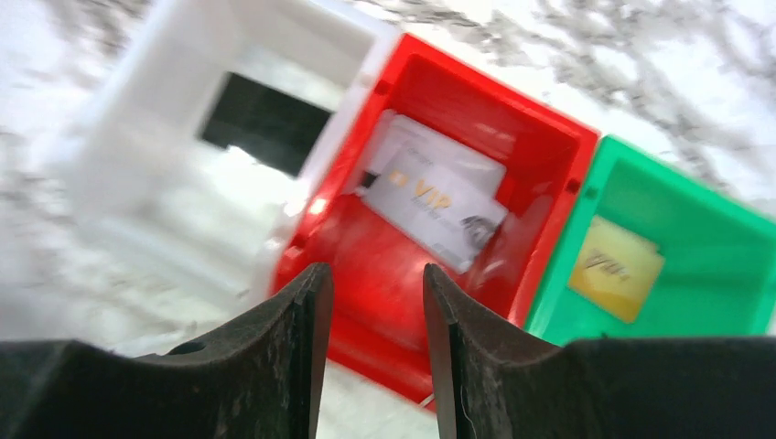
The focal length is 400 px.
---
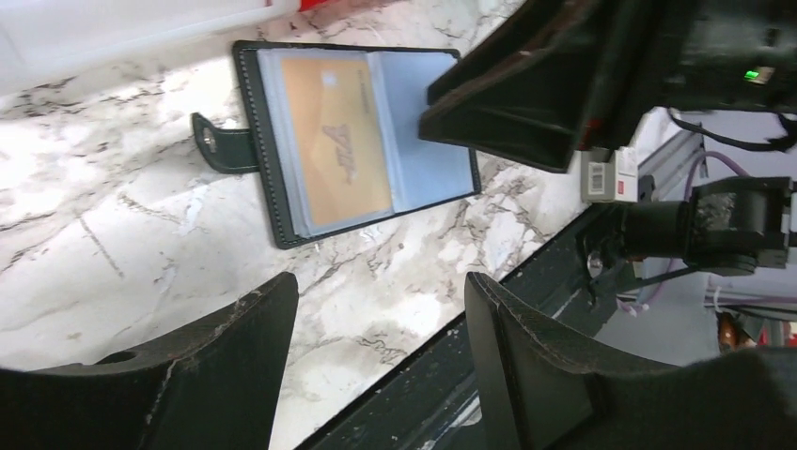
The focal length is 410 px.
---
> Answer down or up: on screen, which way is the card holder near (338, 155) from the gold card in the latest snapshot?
Down.
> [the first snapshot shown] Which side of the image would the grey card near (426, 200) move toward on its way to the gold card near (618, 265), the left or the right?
Right.
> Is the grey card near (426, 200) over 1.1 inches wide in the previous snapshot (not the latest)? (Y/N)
Y.
